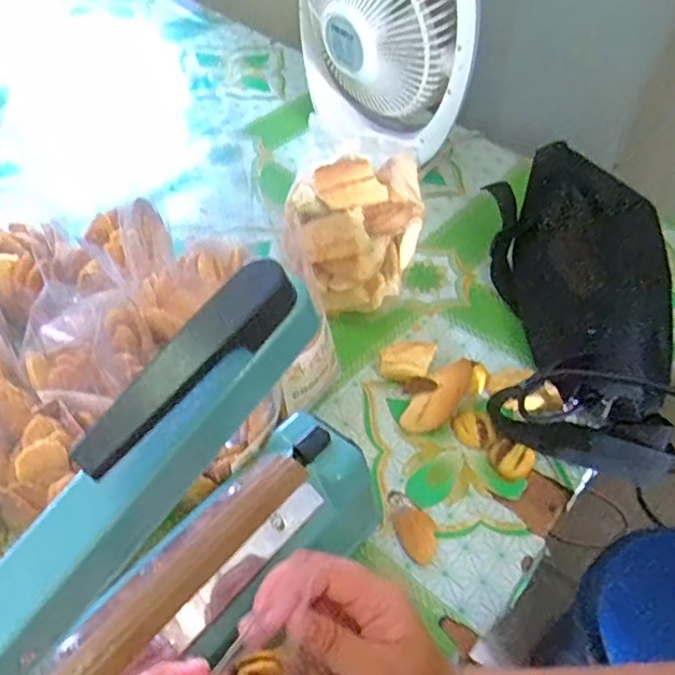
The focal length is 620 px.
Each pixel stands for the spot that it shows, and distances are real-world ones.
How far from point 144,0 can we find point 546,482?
958mm

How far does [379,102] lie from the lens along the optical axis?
26.47 inches

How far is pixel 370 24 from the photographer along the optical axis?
612 mm

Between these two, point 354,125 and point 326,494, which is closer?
point 326,494

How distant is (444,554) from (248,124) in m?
0.586

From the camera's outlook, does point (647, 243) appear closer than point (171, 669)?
No

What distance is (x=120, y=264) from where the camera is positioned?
0.522m

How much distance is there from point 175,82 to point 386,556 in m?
0.720

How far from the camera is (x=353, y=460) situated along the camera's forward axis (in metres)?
0.409

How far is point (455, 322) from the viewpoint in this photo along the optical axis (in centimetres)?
59.3

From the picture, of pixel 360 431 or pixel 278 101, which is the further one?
pixel 278 101

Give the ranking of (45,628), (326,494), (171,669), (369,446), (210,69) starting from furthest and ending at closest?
(210,69) > (369,446) > (326,494) > (171,669) > (45,628)

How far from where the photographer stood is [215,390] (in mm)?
268

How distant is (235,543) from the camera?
0.371 meters

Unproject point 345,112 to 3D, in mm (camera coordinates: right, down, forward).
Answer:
(10, -277, 765)

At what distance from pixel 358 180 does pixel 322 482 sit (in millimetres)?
239

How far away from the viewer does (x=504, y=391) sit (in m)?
0.529

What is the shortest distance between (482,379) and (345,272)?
0.502 ft

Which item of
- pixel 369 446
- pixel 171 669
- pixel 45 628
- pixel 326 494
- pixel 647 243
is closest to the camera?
pixel 45 628

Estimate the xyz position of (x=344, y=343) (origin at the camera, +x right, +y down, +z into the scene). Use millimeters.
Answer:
(7, 6, 580)

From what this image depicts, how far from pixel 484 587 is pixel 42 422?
31.8 centimetres

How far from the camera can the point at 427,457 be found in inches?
19.47

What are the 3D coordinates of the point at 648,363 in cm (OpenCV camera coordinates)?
(28.3, 2.4, 56.4)
